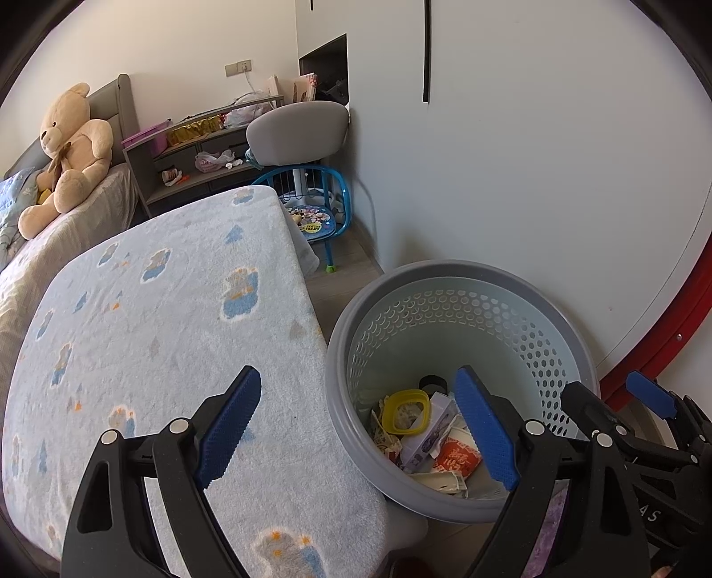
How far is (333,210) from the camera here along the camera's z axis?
1139 millimetres

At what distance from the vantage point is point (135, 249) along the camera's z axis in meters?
0.402

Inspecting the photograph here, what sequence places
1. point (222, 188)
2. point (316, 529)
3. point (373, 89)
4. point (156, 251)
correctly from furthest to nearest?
point (222, 188), point (373, 89), point (156, 251), point (316, 529)

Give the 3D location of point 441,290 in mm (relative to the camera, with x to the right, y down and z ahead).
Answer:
(99, -16, 311)

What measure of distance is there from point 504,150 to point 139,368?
0.560 metres

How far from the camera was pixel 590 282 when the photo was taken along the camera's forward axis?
0.812 ft

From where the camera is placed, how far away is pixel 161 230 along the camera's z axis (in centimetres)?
44.2

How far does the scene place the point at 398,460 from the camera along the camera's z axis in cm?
31.8

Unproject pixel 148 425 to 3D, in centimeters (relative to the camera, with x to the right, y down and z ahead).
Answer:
(-20.3, 11.8, 18.8)

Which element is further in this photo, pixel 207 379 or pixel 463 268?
pixel 463 268

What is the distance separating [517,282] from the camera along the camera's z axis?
27.6 centimetres

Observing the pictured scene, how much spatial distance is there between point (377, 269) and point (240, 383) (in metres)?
0.948

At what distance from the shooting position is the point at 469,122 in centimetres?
35.7

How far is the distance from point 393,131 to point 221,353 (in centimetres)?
64.4

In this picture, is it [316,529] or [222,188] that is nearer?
[316,529]

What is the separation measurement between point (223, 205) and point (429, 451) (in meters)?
0.577

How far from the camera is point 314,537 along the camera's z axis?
0.452ft

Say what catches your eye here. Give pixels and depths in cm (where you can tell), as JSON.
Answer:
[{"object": "yellow ring lid", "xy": [406, 411]}, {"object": "teddy bear", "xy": [67, 151]}, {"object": "pale blue patterned blanket", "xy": [156, 320], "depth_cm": 27.8}, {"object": "grey chair", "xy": [298, 129], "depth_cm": 74.9}, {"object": "grey perforated waste basket", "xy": [463, 276], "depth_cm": 30.1}]
